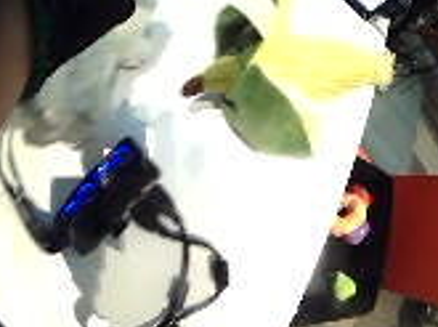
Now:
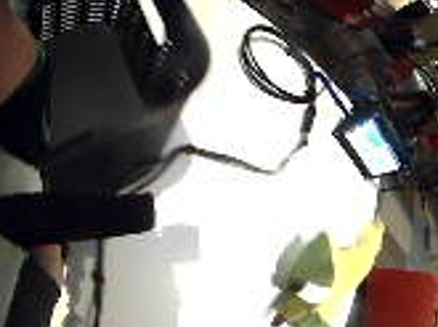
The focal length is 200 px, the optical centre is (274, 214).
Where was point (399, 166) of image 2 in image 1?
out of view
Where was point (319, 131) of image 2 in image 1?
out of view
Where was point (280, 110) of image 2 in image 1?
out of view
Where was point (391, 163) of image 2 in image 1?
out of view
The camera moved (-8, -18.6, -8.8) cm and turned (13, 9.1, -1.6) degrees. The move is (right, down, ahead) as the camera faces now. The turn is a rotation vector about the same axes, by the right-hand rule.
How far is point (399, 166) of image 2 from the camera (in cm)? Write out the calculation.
In image 1: out of view, so can't triangulate
Estimated depth ~ 32.6 cm
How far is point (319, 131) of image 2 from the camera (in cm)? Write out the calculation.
In image 1: out of view, so can't triangulate
Estimated depth ~ 33.9 cm
